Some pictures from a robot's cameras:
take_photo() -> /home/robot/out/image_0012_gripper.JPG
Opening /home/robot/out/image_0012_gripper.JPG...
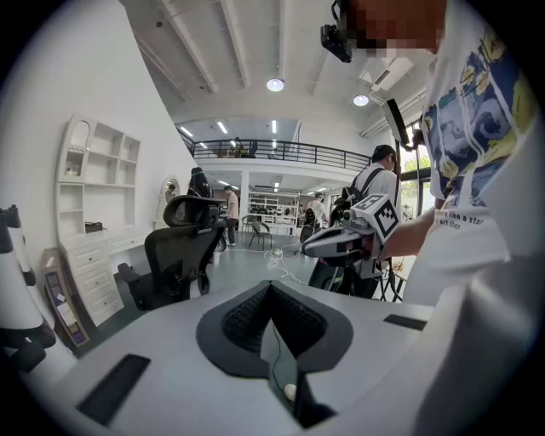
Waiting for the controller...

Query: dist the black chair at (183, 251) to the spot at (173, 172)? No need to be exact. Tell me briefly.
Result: About 2.4 metres apart.
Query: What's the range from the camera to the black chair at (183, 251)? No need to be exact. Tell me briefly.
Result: Roughly 0.6 metres.
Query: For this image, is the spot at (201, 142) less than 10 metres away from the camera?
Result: Yes.
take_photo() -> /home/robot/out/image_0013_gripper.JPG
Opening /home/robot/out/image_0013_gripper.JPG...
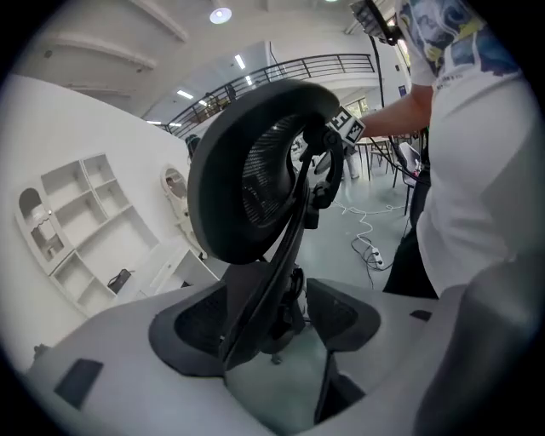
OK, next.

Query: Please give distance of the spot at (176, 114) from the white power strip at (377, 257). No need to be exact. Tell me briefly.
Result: Around 6.7 metres.
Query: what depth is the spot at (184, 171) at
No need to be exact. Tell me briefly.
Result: Somewhere near 2.1 metres.
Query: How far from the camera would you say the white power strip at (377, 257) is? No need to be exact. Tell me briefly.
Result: About 0.9 metres from the camera.
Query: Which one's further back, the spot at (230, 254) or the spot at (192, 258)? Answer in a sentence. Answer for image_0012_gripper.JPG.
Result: It would be the spot at (230, 254).
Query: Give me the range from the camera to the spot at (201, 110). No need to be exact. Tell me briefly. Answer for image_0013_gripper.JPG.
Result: About 3.4 metres.
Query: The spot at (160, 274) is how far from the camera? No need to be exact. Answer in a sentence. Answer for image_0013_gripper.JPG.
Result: The camera is 0.7 metres from the spot at (160, 274).
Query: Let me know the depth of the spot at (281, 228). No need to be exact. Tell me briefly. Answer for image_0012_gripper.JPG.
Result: Maybe 5.1 metres.
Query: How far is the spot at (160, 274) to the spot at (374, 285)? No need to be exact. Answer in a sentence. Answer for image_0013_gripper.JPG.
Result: I get 1.6 metres.
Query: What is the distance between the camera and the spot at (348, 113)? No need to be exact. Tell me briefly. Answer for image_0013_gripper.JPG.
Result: Depth: 0.2 metres.
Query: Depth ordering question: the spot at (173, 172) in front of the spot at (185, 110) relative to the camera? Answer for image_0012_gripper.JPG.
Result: Yes.
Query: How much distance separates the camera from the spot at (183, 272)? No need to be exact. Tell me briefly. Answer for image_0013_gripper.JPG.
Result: Somewhere near 1.3 metres.
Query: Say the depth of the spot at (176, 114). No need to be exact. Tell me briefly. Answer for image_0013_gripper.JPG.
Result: Close to 3.4 metres.
